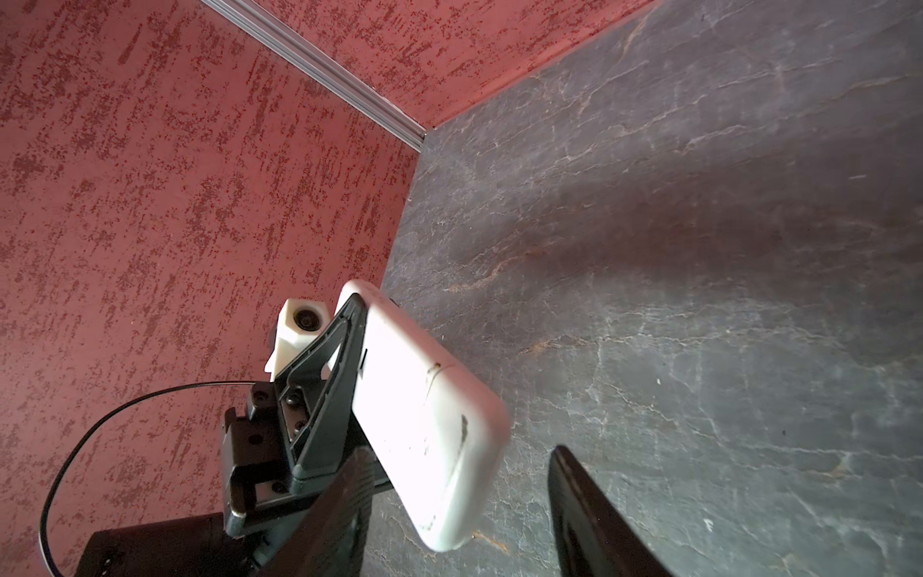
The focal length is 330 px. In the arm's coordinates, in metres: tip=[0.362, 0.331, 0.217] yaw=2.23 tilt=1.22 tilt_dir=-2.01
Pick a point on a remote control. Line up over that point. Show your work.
Remote control: at (424, 424)
Going straight down, the gripper lands at: (486, 466)
Offset right in the image ≈ -0.025 m
Offset up in the image ≈ 0.014 m
Image right, in the arm's axes = (cos(yaw), sin(yaw)) = (cos(2.23), sin(2.23)) = (-0.612, 0.790)
Image up, in the arm's axes = (-sin(yaw), cos(yaw)) = (-0.790, -0.612)
Move = offset right × image right + offset up × image up = -0.025 × (-0.612, 0.790) + 0.014 × (-0.790, -0.612) = (0.004, -0.028) m
Target = tip + move = (0.362, 0.331) + (0.004, -0.028) = (0.366, 0.303) m
Distance to move = √(0.004² + (-0.028)²) = 0.028 m
Lined up before moving (within 0.02 m)? 0.028 ≥ 0.02, so no
